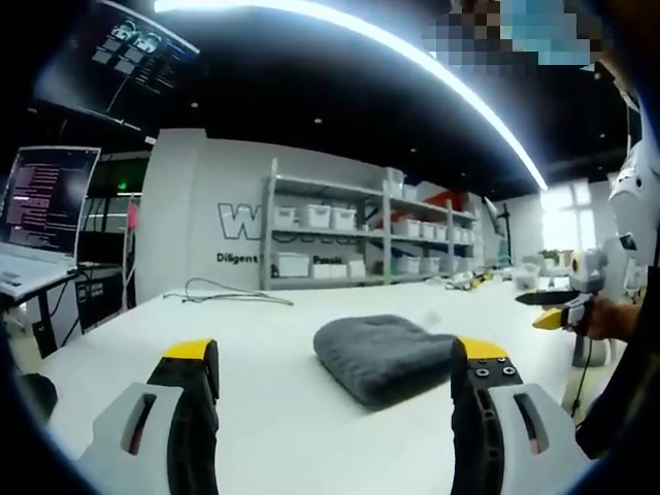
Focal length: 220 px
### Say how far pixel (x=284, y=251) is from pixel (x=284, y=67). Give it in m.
2.359 m

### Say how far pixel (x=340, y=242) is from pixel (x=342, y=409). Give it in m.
3.005 m

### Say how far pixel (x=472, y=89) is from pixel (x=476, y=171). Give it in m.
2.709 m

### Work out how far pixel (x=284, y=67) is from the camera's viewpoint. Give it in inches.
73.4 in

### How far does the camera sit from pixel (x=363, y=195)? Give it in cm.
290.6 cm

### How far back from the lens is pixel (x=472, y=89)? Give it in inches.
65.9 in

